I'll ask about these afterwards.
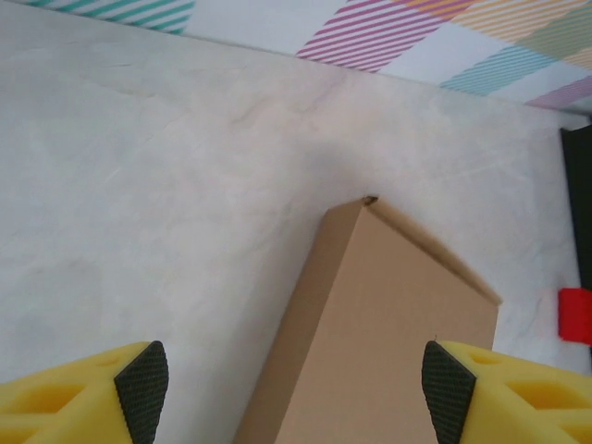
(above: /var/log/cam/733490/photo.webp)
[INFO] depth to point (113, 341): 8 inches
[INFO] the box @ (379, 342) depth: 9 inches
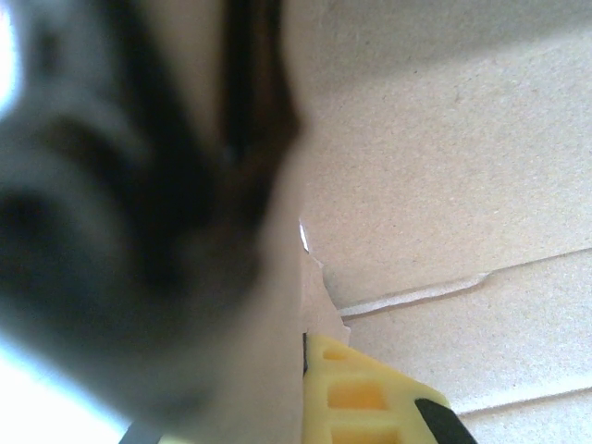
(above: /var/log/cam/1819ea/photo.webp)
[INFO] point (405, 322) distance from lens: 6 inches
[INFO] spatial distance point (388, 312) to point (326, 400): 4 inches
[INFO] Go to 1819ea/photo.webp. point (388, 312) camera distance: 6 inches
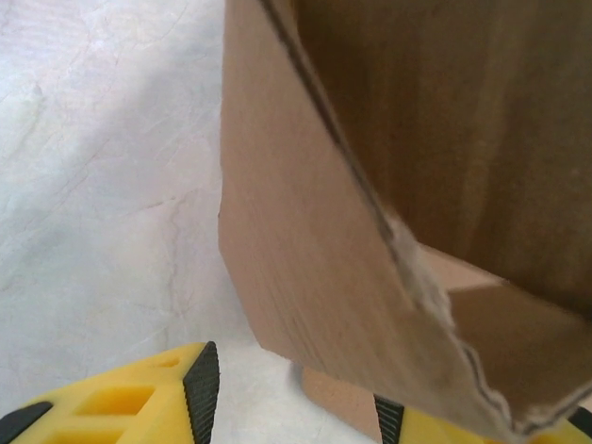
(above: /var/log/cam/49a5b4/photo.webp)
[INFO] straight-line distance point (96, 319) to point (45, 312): 1 inch
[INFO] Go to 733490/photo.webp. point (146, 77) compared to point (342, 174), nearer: point (146, 77)
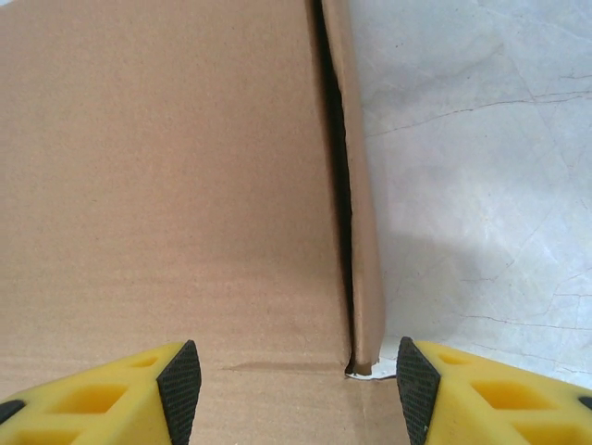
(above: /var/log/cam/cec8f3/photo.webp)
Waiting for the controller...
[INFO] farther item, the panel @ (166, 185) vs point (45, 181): point (45, 181)
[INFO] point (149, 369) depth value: 3 inches
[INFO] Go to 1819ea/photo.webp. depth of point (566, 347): 6 inches
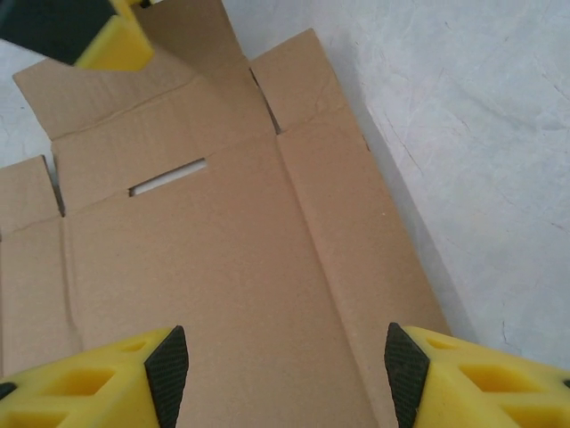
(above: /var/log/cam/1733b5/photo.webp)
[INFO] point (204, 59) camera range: 10 inches
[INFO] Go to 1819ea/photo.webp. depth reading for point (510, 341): 6 inches
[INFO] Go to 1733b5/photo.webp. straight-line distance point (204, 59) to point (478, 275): 9 inches
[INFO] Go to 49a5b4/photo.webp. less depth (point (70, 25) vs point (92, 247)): point (92, 247)
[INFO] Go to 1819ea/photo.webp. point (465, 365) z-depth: 6 inches
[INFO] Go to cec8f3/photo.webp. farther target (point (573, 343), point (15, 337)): point (15, 337)
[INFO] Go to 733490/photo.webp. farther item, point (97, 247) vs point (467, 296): point (467, 296)
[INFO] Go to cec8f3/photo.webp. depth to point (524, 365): 6 inches
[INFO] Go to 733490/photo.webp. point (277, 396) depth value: 8 inches
